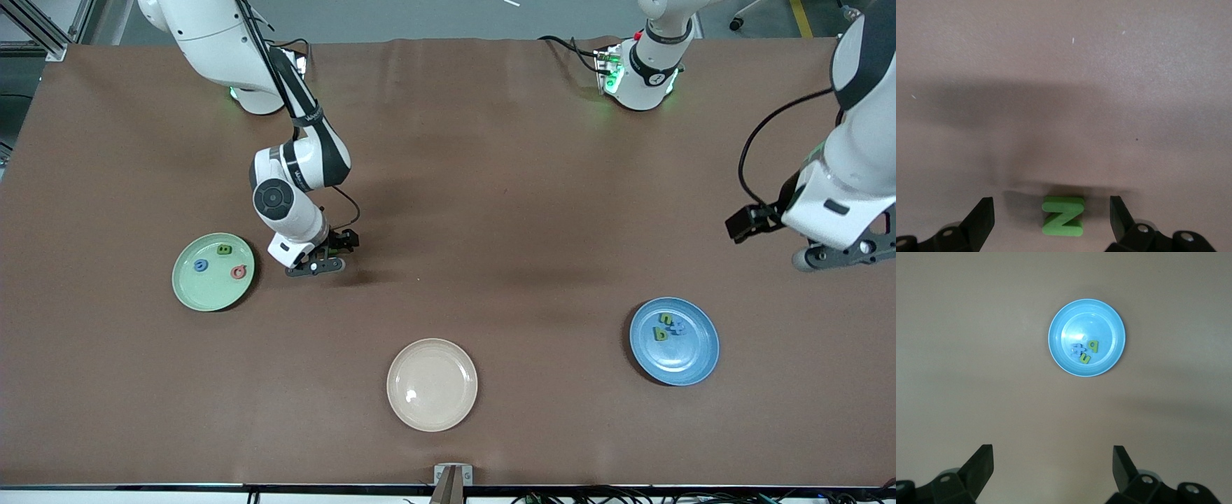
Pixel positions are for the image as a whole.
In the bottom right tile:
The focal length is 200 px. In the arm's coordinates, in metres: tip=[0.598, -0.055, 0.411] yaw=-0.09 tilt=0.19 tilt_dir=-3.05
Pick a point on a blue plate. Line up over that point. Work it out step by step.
Blue plate: at (1101, 320)
Spot straight below the gripper: (1089, 384)
Offset right in the image: about 0.032 m
Offset up in the image: about 0.169 m
Image right, in the arm's axes = (cos(yaw), sin(yaw)) = (cos(-0.09), sin(-0.09)) = (0.996, -0.090)
Image up, in the arm's axes = (-sin(yaw), cos(yaw)) = (0.090, 0.996)
Move = offset right * image right + offset up * image up = 0.032 * (0.996, -0.090) + 0.169 * (0.090, 0.996) = (0.047, 0.165) m
New position = tip + move = (0.598, -0.055) + (0.047, 0.165) = (0.645, 0.110) m
Length of the move = sqrt(0.047^2 + 0.165^2) = 0.172 m
Lined up already (within 0.02 m)? 0.172 >= 0.02, so no
